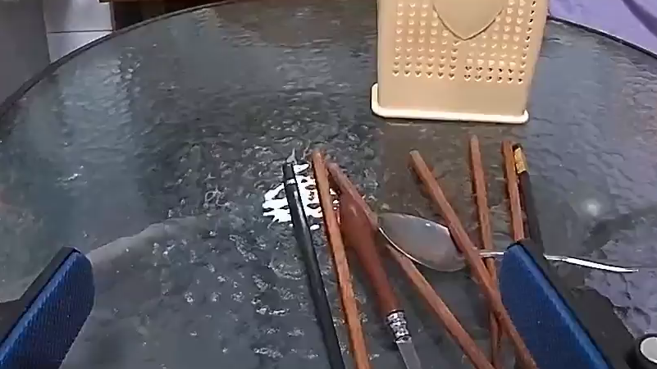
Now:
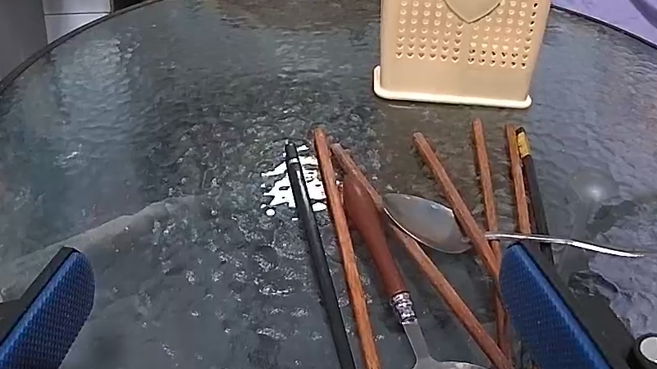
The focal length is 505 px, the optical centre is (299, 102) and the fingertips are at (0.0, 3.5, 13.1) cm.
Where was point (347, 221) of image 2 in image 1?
[343, 241]
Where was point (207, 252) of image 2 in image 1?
[205, 273]
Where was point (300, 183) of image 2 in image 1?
[297, 203]
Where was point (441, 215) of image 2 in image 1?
[437, 233]
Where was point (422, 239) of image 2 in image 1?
[417, 258]
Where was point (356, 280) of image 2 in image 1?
[351, 299]
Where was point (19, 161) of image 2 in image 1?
[21, 183]
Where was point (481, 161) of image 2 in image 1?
[478, 179]
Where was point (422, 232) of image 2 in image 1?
[417, 251]
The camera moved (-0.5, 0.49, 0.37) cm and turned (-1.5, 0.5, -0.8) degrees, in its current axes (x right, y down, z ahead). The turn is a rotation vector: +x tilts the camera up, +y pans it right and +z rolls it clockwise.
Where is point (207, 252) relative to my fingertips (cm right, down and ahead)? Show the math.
Match in image 1: (205, 273)
Lens distortion: small
Without the rotation = (205, 273) rotated by (1.5, -0.5, 0.8) degrees = (199, 257)
Shift in x = 199 - 207 = -8 px, too small to triangulate
Depth ≈ 24.9 cm
Right of the camera ≈ -4.8 cm
Down from the camera ≈ 7.8 cm
From the fingertips = (right, down, depth) - fingertips = (-4.8, 7.8, 24.9) - (0.0, 3.5, 13.1) = (-4.8, 4.3, 11.8) cm
Would closing now pinch that exact spot? no
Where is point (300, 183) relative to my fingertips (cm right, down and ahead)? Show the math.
Match in image 1: (297, 203)
Lens distortion: small
Without the rotation = (297, 203) rotated by (1.5, -0.5, 0.8) degrees = (291, 189)
Shift in x = 291 - 300 = -9 px, too small to triangulate
Depth ≈ 30.1 cm
Right of the camera = (x - centre x) * depth / focal length = (300 - 299) * 30.1 / 505 = 0.1 cm
Down from the camera = (y - centre y) * depth / focal length = (183 - 102) * 30.1 / 505 = 4.8 cm
From the fingertips = (right, down, depth) - fingertips = (0.1, 4.8, 30.1) - (0.0, 3.5, 13.1) = (0.1, 1.3, 17.0) cm
Would closing now pinch that exact spot? no
